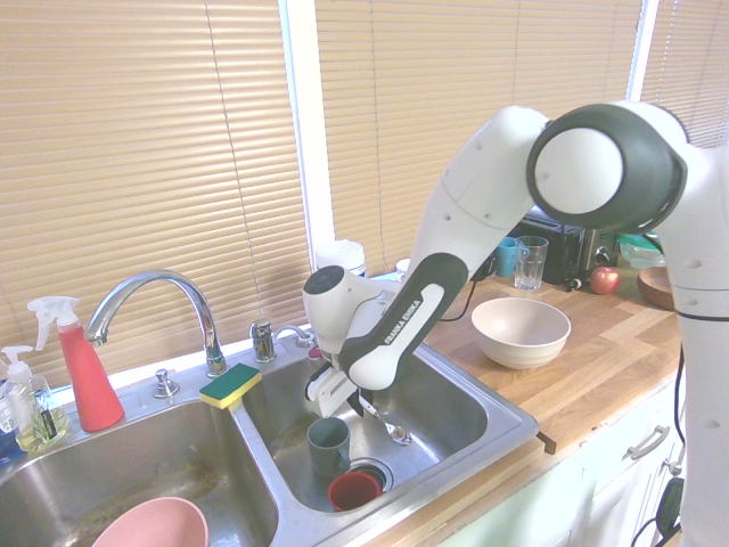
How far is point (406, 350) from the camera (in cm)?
59.6
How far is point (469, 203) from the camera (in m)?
0.49
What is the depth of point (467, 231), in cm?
52.0
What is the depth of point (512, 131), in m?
0.45
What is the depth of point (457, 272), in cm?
52.9
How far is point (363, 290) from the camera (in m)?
0.69
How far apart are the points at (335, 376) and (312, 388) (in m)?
0.04
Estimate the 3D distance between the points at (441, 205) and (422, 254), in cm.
6.2
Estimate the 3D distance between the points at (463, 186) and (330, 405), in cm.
47.2
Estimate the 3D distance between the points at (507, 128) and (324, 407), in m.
0.54
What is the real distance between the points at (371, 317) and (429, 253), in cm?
16.6
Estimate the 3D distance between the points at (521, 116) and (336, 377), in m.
0.51
